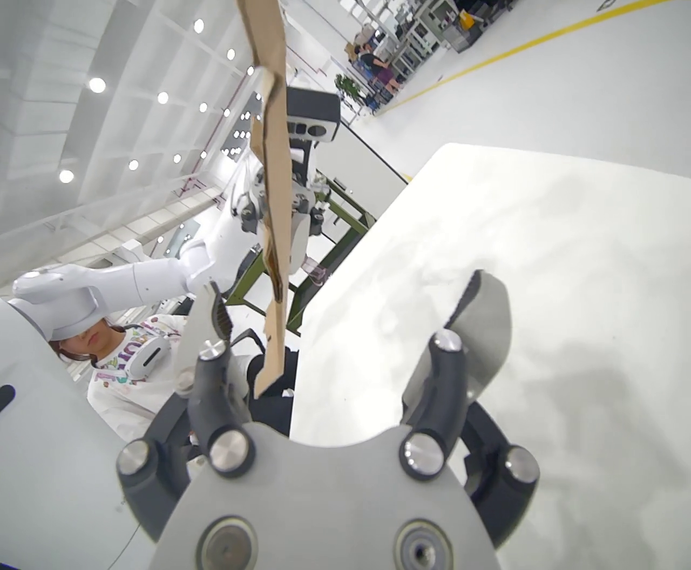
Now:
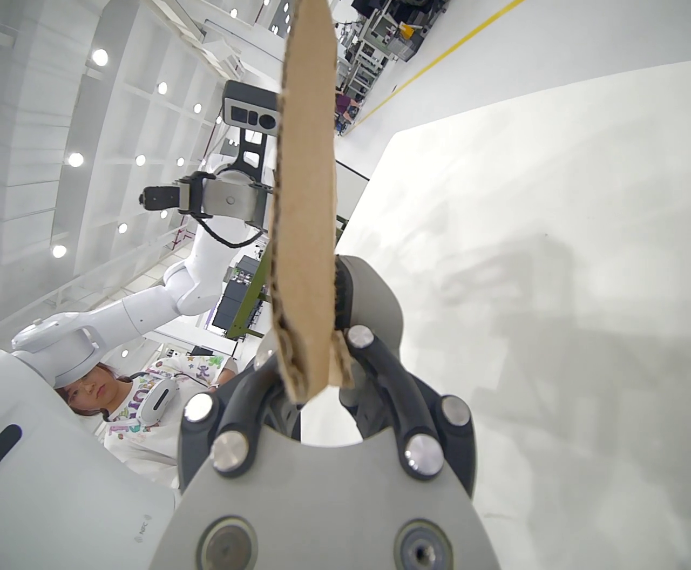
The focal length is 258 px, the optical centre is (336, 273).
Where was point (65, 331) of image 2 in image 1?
[69, 288]
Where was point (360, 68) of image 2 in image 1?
[408, 48]
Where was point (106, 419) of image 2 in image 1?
[93, 364]
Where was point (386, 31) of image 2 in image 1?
[445, 16]
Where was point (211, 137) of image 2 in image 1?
[239, 87]
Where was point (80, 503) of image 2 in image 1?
[66, 468]
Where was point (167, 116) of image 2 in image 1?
[197, 56]
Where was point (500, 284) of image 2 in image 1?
[544, 373]
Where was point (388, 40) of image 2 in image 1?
[445, 26]
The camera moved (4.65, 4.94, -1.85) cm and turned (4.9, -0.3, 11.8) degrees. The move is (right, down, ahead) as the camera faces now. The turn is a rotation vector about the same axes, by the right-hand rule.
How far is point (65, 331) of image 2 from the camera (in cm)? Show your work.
Match in image 1: (69, 288)
Lens distortion: too large to triangulate
Depth ≈ 45.1 cm
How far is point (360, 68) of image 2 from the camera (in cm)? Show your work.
Match in image 1: (408, 48)
Lens distortion: too large to triangulate
Depth ≈ 415.5 cm
